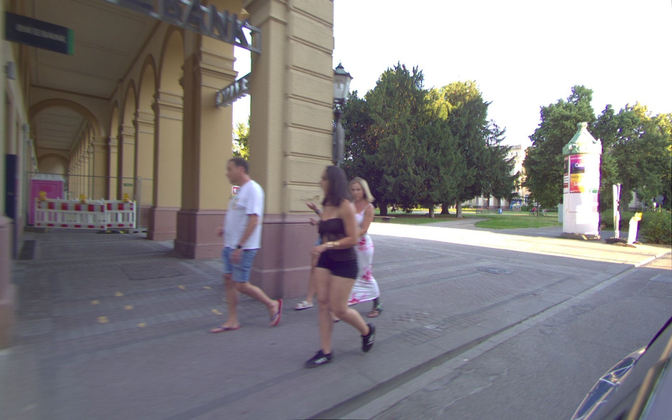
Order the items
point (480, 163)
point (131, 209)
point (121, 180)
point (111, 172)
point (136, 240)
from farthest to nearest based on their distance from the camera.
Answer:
point (480, 163), point (111, 172), point (121, 180), point (131, 209), point (136, 240)

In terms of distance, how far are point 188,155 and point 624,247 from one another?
14.7 metres

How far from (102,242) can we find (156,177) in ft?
7.87

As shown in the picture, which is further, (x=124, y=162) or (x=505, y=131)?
(x=505, y=131)

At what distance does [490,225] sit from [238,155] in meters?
21.8

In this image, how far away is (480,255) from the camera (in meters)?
9.98

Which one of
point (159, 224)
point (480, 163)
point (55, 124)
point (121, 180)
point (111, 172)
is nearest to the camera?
point (159, 224)

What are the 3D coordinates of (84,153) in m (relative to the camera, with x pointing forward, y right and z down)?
(23.95, -17.03, -3.52)

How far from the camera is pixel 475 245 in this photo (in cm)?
1191

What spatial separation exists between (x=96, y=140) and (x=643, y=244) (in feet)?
85.9

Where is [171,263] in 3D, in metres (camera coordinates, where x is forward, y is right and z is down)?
(7.07, -3.26, 1.11)

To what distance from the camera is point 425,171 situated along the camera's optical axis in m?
30.3

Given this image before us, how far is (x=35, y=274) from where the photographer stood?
5744mm

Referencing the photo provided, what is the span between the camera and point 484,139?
34546mm

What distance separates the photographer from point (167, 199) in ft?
36.1

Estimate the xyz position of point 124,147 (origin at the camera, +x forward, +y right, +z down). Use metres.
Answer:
(15.84, -9.42, -2.56)

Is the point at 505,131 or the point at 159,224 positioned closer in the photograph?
the point at 159,224

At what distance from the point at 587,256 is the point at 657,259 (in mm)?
2118

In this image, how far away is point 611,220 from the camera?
78.7 ft

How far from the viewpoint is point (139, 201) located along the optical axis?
42.6 ft

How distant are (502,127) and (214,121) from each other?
112ft

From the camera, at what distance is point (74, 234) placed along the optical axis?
1132 centimetres

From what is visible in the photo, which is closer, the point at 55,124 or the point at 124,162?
the point at 124,162
